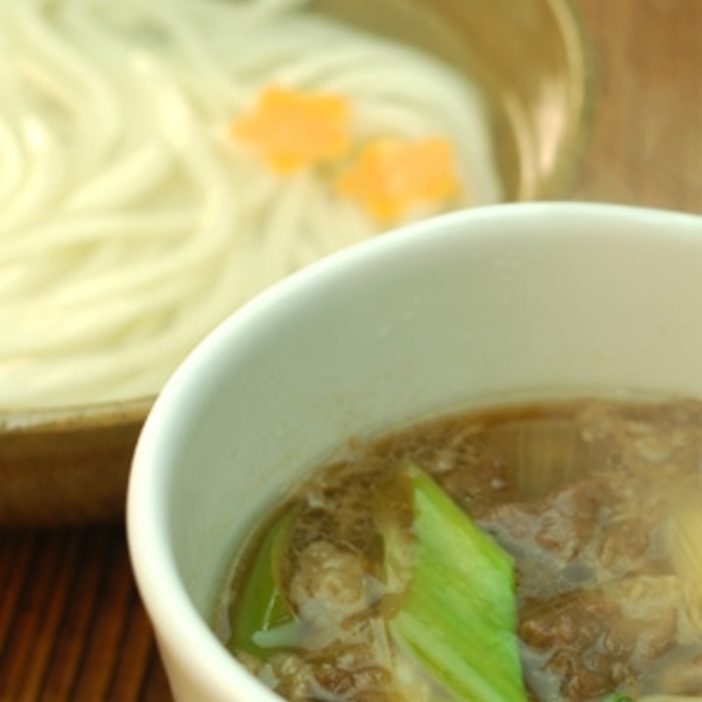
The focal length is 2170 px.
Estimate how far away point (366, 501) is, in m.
0.304
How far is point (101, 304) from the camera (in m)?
0.410
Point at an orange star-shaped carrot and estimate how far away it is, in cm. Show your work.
Location: (401, 176)
Edges: (337, 189), (454, 165)
Span in the image = √((454 − 337)² + (189 − 165)²) = 119 px
Actual span ≈ 2.4 cm
Depth = focal length × actual span / span in the image = 2170 × 2.4 / 119 = 43.8 cm
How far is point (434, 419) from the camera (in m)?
0.314
